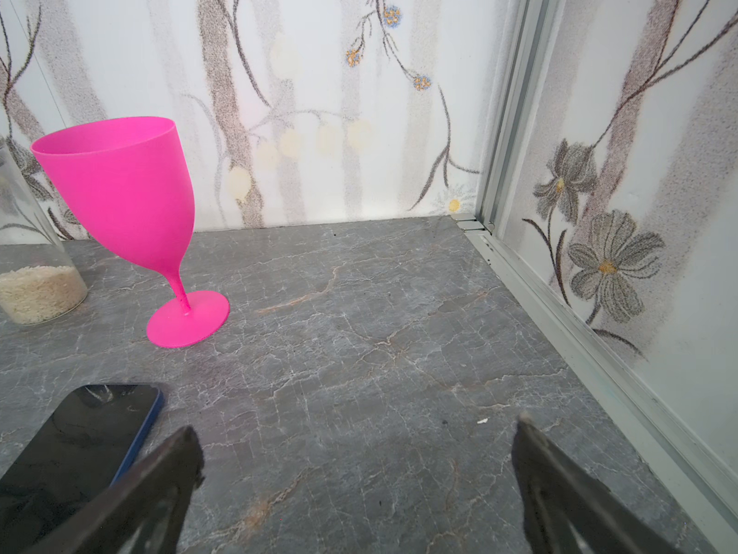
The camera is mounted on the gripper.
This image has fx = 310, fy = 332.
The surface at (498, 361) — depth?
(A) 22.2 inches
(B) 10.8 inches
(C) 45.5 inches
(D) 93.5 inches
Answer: (B)
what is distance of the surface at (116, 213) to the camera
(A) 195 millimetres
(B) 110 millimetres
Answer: (A)
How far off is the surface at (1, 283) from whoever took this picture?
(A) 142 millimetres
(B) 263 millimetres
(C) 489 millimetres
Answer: (B)
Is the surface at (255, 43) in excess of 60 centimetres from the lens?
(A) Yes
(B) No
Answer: (B)
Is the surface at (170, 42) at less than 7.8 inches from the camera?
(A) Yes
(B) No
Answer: (B)
